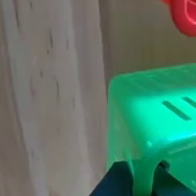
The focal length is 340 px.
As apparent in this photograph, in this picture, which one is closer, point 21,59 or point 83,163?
point 21,59

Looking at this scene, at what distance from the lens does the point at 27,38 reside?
0.291 meters

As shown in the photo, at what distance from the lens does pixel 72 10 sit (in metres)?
0.296

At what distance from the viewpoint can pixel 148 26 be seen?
0.322 metres

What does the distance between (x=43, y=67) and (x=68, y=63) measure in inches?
0.90

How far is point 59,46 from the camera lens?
0.990 ft

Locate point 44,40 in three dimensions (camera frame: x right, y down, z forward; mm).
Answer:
(-46, -49, 296)

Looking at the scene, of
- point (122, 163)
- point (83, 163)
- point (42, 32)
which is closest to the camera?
point (122, 163)

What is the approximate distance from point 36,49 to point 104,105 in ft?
0.278

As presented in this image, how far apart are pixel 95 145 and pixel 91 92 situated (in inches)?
2.19

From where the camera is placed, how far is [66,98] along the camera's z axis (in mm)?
318

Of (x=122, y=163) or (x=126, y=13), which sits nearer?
(x=122, y=163)

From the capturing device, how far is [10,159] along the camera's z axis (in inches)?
12.56

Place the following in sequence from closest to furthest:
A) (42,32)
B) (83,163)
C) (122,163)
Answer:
1. (122,163)
2. (42,32)
3. (83,163)

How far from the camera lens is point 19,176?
12.86 inches

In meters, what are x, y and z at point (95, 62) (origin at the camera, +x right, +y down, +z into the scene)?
(-0.002, -0.032, 0.317)

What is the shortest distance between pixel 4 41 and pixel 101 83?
0.311 ft

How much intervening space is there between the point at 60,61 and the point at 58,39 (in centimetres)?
1.9

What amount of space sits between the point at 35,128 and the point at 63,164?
0.050 metres

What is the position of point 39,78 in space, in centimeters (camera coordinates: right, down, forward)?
(-5.2, -1.7, 30.4)

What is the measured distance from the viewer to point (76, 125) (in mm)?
330

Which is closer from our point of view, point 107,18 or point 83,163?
point 107,18

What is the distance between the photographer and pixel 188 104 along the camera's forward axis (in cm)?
10.6
